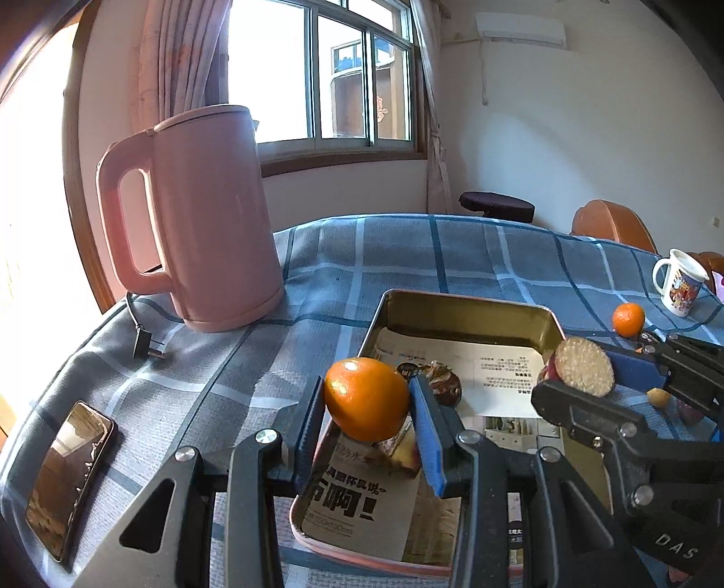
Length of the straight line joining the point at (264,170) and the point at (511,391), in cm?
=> 116.4cm.
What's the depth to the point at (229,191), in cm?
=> 22.5cm.
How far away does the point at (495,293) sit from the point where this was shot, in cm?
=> 31.1cm.
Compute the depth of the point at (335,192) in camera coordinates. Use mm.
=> 1402mm.
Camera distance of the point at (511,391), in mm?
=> 187mm.
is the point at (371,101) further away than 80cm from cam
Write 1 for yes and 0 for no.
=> 1
